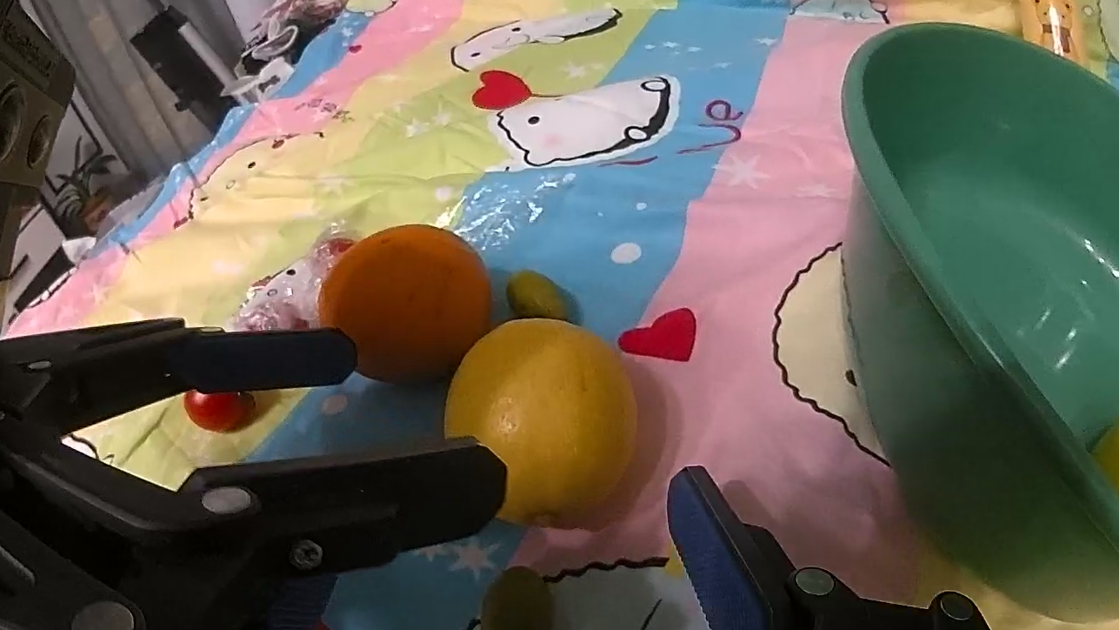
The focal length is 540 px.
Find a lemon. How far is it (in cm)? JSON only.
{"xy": [538, 391], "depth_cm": 13.1}
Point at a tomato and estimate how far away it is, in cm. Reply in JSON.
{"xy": [209, 411], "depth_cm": 20.7}
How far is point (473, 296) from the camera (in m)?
0.188
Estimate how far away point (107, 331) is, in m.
0.124
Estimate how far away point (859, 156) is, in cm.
9.1
